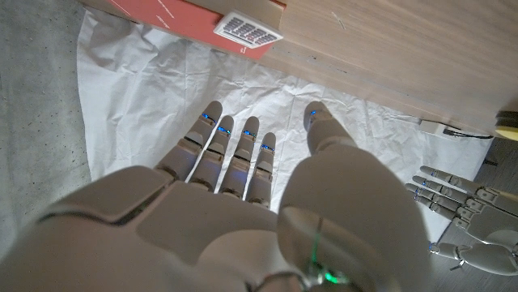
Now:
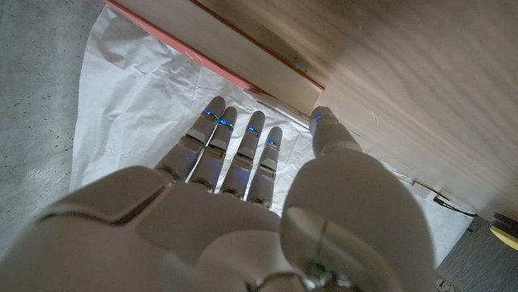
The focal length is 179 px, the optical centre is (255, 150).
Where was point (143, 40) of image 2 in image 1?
[127, 40]
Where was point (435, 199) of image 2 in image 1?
[445, 131]
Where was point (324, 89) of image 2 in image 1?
[285, 6]
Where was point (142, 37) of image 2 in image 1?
[125, 37]
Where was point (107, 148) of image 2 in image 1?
[117, 152]
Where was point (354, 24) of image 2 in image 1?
out of view
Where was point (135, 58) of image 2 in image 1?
[123, 59]
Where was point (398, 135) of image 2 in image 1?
[368, 35]
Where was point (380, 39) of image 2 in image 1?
out of view
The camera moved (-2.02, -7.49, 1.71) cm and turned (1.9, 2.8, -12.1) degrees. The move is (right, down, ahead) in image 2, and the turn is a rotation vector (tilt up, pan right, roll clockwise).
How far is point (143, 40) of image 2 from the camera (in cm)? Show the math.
Match in image 1: (127, 40)
Lens distortion: small, but non-square pixels can throw off triangulation
Depth: about 51.7 cm
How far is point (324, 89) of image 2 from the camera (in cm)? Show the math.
Match in image 1: (285, 6)
Lens distortion: small, but non-square pixels can throw off triangulation
Depth: about 19.6 cm
